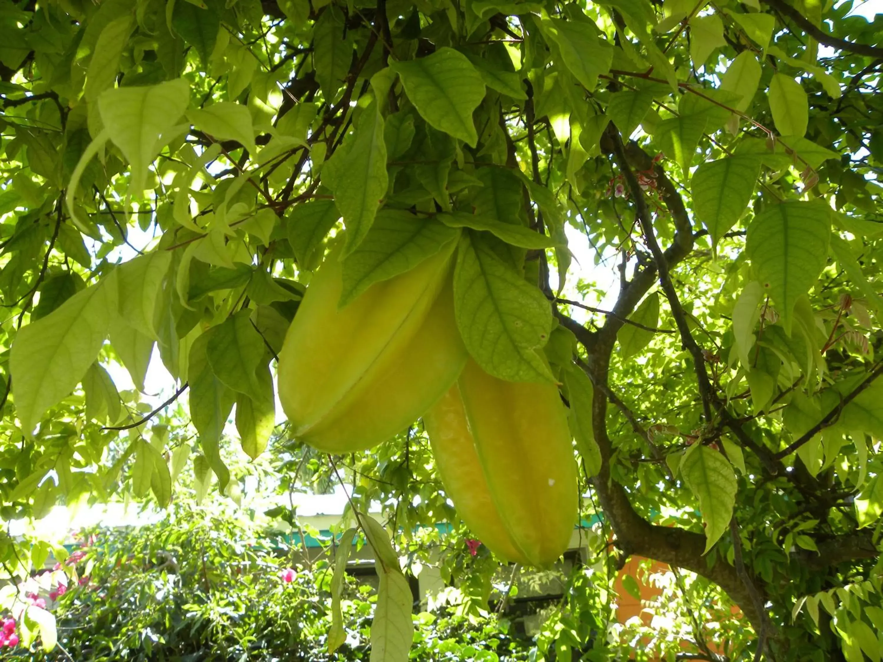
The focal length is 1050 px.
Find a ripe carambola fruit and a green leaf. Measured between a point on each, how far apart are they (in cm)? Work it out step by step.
Ripe carambola fruit: at (369, 356), depth ≈ 43.9 cm
Green leaf: at (208, 405), depth ≈ 53.1 cm
Difference in the image plane ≈ 9.2 cm
Depth difference = 53.1 - 43.9 = 9.2 cm
Total distance = √(difference in the image plane² + depth difference²) = √(9.2² + 9.2²) = 13.0 cm
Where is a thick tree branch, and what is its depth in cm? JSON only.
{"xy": [605, 483], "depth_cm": 146.2}
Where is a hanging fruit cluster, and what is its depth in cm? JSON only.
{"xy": [435, 385], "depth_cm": 44.4}
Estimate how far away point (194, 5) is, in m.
0.59
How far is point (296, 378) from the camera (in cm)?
44.5
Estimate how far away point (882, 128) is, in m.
1.20
